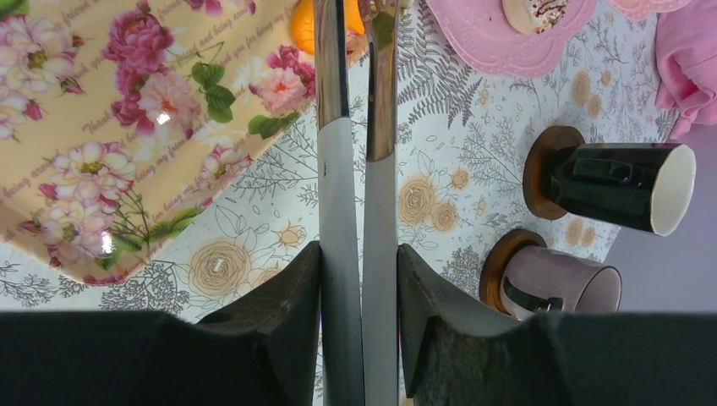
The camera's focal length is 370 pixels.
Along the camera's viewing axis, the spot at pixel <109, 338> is 33mm out.
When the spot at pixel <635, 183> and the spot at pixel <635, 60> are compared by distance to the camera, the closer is the spot at pixel <635, 183>.
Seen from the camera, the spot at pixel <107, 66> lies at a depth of 193mm.
